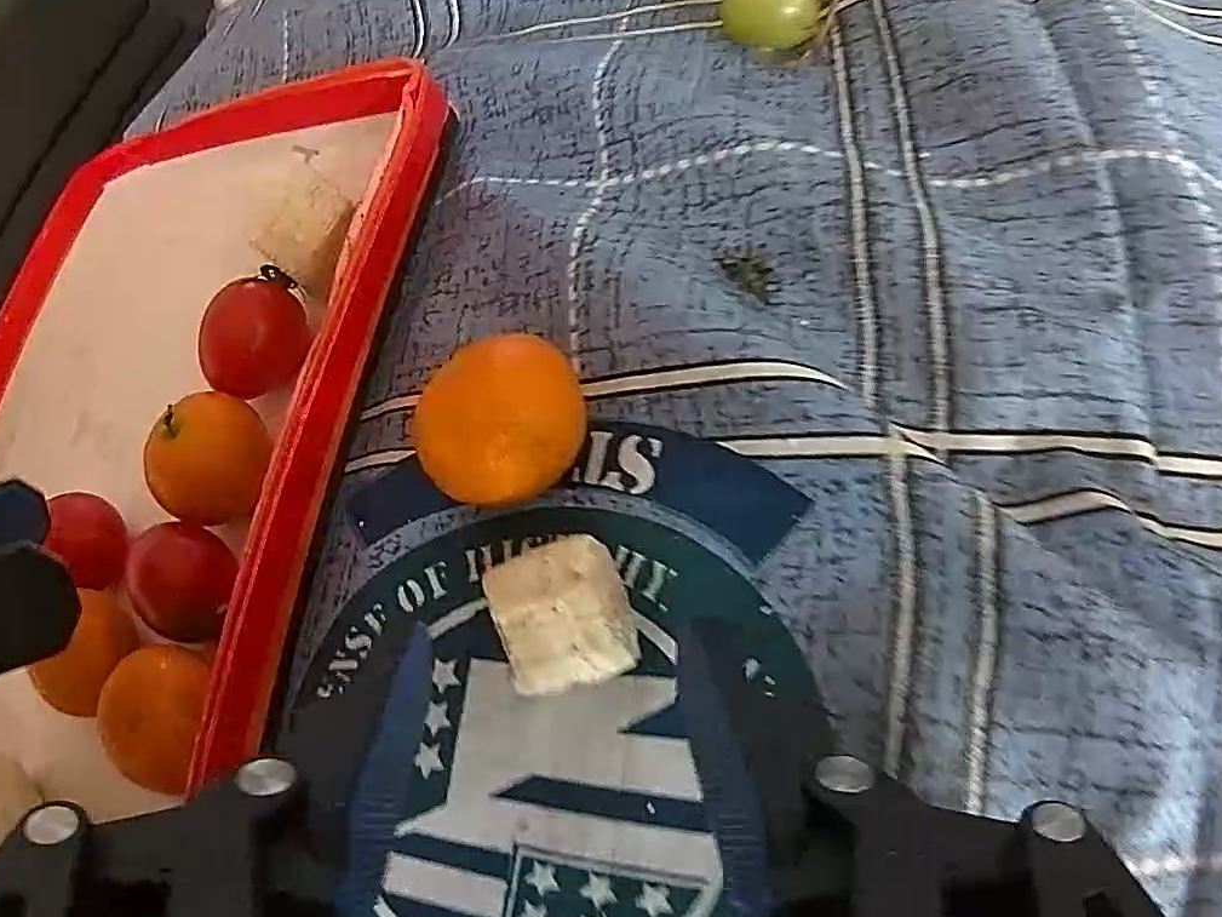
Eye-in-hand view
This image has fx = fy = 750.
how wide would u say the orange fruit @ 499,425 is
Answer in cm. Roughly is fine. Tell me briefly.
Something like 4 centimeters.
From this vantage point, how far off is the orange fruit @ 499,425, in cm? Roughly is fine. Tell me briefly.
Around 14 centimeters.
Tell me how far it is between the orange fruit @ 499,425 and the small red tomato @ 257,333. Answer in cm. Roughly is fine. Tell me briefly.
The distance is about 9 centimeters.
